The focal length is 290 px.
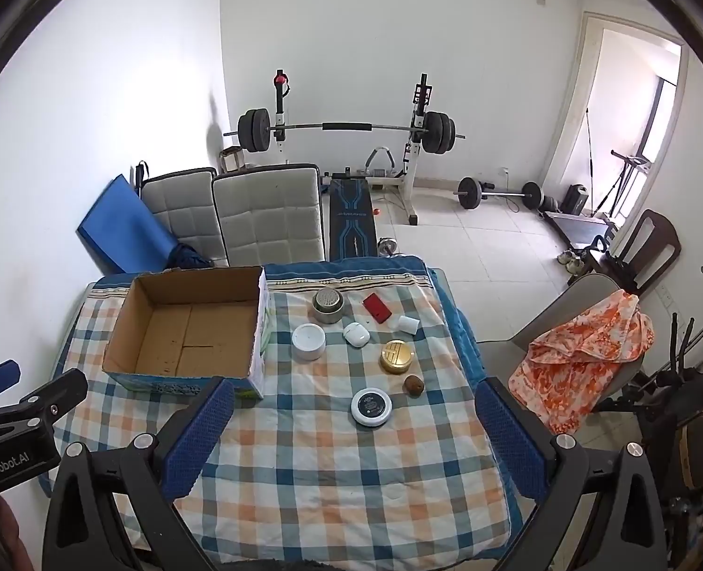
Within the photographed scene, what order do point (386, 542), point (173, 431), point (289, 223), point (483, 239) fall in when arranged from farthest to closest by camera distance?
point (483, 239)
point (289, 223)
point (386, 542)
point (173, 431)

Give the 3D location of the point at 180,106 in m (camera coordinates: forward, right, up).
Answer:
(1.181, -0.955, 1.013)

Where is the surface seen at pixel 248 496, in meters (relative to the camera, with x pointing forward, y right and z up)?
(0.367, -0.174, -0.351)

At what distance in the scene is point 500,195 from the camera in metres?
2.466

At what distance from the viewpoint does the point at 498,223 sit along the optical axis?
224.2cm

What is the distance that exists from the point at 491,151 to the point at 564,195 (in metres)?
1.111

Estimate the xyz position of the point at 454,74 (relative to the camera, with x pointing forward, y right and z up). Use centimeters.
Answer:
(171.8, 80.1, 166.9)

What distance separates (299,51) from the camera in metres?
1.567

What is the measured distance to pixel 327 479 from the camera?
0.403m

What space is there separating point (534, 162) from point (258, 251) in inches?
107.49

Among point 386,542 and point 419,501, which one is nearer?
point 386,542

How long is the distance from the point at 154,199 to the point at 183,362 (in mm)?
841

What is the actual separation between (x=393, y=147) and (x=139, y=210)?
1.928 meters

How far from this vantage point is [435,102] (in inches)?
75.33

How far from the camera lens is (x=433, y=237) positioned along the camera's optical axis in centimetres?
202.7

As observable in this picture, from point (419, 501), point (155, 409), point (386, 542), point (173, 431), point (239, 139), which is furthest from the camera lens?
point (239, 139)

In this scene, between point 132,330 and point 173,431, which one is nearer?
point 173,431

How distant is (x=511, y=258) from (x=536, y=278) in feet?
0.804

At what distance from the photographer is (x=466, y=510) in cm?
35.4

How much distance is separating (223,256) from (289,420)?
3.003 feet

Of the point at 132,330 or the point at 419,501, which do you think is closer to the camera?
the point at 419,501

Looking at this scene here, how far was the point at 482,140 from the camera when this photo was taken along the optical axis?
2.160 m

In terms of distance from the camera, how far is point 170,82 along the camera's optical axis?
0.999 m
